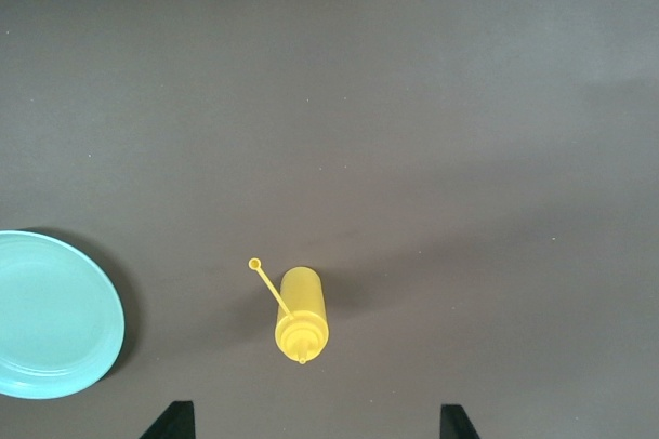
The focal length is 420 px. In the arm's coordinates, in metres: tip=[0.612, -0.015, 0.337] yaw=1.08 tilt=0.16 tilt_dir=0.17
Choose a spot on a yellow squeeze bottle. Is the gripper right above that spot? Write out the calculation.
Yellow squeeze bottle: pixel (301, 334)
Where the gripper would land: (308, 243)
Error right in the image ≈ -0.010 m
Error up in the image ≈ -0.049 m
Image right, in the arm's axes = (cos(yaw), sin(yaw)) = (cos(1.08), sin(1.08)) = (0.471, 0.882)
Image up, in the arm's axes = (-sin(yaw), cos(yaw)) = (-0.882, 0.471)
Move = error right * image right + error up * image up = -0.010 * (0.471, 0.882) + (-0.049) * (-0.882, 0.471) = (0.039, -0.032) m
Target = tip + move = (0.612, -0.015) + (0.039, -0.032) = (0.651, -0.047) m
Distance to move = sqrt(0.039^2 + (-0.032)^2) = 0.050 m
Lined up (within 0.02 m)? 0.050 >= 0.02, so no
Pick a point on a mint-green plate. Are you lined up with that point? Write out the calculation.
Mint-green plate: pixel (61, 308)
Where the gripper would land: (308, 243)
Error right in the image ≈ -0.286 m
Error up in the image ≈ -0.067 m
Image right, in the arm's axes = (cos(yaw), sin(yaw)) = (cos(1.08), sin(1.08)) = (0.471, 0.882)
Image up, in the arm's axes = (-sin(yaw), cos(yaw)) = (-0.882, 0.471)
Move = error right * image right + error up * image up = -0.286 * (0.471, 0.882) + (-0.067) * (-0.882, 0.471) = (-0.076, -0.284) m
Target = tip + move = (0.612, -0.015) + (-0.076, -0.284) = (0.536, -0.299) m
Distance to move = sqrt((-0.076)^2 + (-0.284)^2) = 0.294 m
Lined up (within 0.02 m)? 0.294 >= 0.02, so no
